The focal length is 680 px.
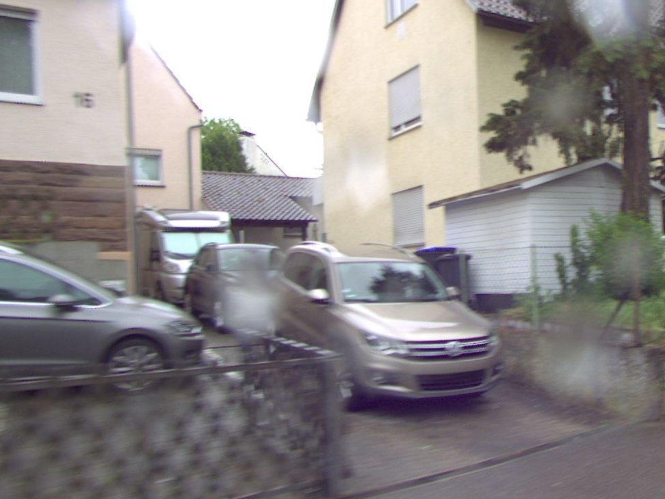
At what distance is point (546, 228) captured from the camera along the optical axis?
994 centimetres

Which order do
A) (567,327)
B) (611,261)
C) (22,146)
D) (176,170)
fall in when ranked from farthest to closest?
(176,170), (22,146), (611,261), (567,327)

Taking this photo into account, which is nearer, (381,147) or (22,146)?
(22,146)

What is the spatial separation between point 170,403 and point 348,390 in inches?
73.3

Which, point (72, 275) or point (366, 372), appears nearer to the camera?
point (366, 372)

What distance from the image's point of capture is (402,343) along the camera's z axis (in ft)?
22.2

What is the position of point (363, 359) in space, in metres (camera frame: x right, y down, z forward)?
(0.32, 1.07, 6.81)

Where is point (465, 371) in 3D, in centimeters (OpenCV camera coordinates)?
(136, 119, 675)

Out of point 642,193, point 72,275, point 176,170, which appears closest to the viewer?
point 72,275

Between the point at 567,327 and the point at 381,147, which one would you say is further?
the point at 381,147

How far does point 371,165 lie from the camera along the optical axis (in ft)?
63.1

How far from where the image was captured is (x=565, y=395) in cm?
748

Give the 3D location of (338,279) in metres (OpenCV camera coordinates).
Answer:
(0.09, 0.34, 7.90)

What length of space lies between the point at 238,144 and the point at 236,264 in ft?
113

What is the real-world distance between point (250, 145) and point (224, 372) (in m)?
50.8

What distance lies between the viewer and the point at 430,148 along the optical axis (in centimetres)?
1633

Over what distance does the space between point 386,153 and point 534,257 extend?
9115mm

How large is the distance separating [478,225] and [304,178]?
19433 mm

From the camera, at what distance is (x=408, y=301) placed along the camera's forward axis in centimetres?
755

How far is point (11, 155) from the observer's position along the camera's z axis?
37.1 ft

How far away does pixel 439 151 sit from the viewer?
15886 millimetres

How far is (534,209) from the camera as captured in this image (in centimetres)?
987

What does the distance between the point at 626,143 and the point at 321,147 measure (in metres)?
13.4
